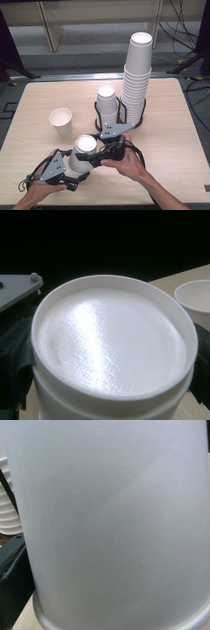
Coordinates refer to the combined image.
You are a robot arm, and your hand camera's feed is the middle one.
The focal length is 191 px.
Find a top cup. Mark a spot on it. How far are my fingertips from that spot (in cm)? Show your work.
Where the fingertips would meet: at (100, 326), depth ≈ 11.2 cm
Top cup: at (115, 341), depth ≈ 7.7 cm
Ahead = object depth − fingertip depth = 7.7 − 11.2 = -3.5 cm
Right of the fingertips ≈ 0.3 cm
Down from the fingertips ≈ 0.4 cm
Distance = √(ahead² + right² + down²) = √((-3.5)² + 0.3² + 0.4²) = 3.5 cm
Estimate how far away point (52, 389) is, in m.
0.064
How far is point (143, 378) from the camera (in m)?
0.067
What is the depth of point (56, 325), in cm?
8.2
